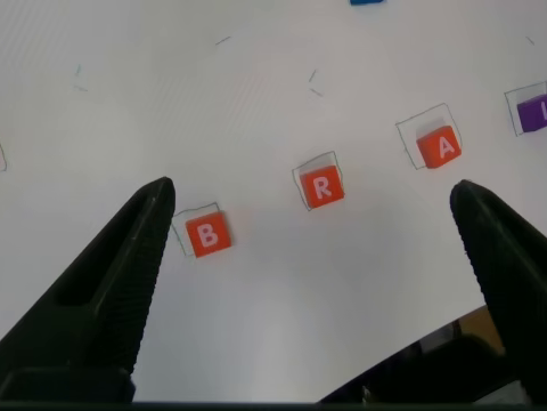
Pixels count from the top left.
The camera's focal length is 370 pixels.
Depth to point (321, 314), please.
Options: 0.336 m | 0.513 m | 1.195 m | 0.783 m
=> 0.336 m
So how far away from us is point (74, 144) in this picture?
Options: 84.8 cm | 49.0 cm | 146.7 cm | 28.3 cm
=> 28.3 cm
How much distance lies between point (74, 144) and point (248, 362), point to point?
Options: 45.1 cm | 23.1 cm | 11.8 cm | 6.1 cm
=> 23.1 cm
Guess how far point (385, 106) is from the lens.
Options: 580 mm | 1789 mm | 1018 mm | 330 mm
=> 330 mm
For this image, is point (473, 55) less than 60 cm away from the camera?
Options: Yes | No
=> Yes
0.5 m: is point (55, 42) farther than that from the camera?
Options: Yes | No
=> No
